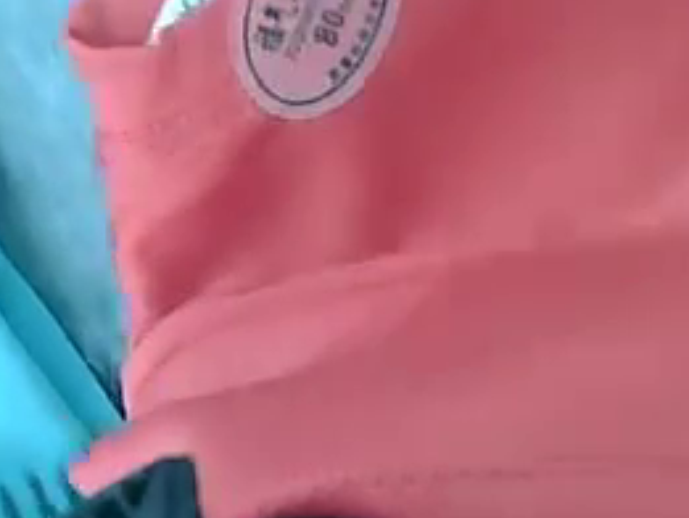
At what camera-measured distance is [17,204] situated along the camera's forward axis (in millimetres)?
239

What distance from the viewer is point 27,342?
0.228 metres

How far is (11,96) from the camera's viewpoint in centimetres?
23.6

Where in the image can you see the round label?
(318, 14)

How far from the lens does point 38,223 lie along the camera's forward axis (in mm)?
239

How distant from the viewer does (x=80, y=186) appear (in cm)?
23.8

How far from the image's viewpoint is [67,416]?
8.77 inches

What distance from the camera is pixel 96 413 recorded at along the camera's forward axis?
0.761 feet
